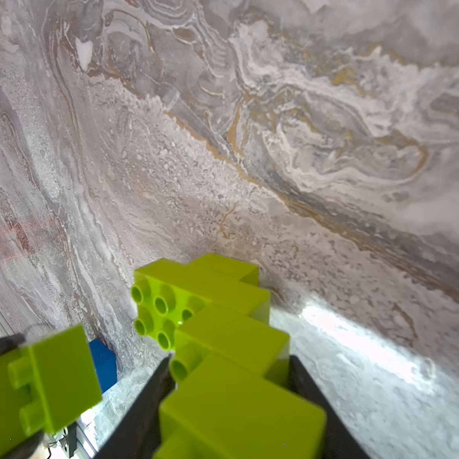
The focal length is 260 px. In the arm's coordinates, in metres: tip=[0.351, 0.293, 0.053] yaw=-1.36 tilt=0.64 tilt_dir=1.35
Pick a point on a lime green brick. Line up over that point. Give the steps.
Lime green brick: pixel (222, 332)
Going straight down, the gripper lands at: (275, 317)
Error right in the image ≈ 0.004 m
Error up in the image ≈ 0.022 m (measured parallel to the ground, though from here the point appears below the landing spot)
Image right, in the arm's axes = (cos(yaw), sin(yaw)) = (cos(-1.36), sin(-1.36)) = (0.209, -0.978)
Image up, in the arm's axes = (-sin(yaw), cos(yaw)) = (0.978, 0.209)
Move = error right × image right + error up × image up = 0.004 × (0.209, -0.978) + 0.022 × (0.978, 0.209) = (0.022, 0.001) m
New position = tip + move = (0.351, 0.293) + (0.022, 0.001) = (0.373, 0.294) m
Length of the move = √(0.022² + 0.001²) = 0.022 m
Lined up already (within 0.02 m)? 0.022 ≥ 0.02, so no
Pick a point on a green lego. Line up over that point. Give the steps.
Green lego: pixel (12, 397)
Going straight down, the gripper lands at: (275, 317)
Error right in the image ≈ -0.068 m
Error up in the image ≈ -0.012 m
Image right, in the arm's axes = (cos(yaw), sin(yaw)) = (cos(-1.36), sin(-1.36)) = (0.209, -0.978)
Image up, in the arm's axes = (-sin(yaw), cos(yaw)) = (0.978, 0.209)
Move = error right × image right + error up × image up = -0.068 × (0.209, -0.978) + (-0.012) × (0.978, 0.209) = (-0.026, 0.064) m
New position = tip + move = (0.351, 0.293) + (-0.026, 0.064) = (0.325, 0.357) m
Length of the move = √((-0.026)² + 0.064²) = 0.069 m
Lined up already (within 0.02 m)? 0.069 ≥ 0.02, so no
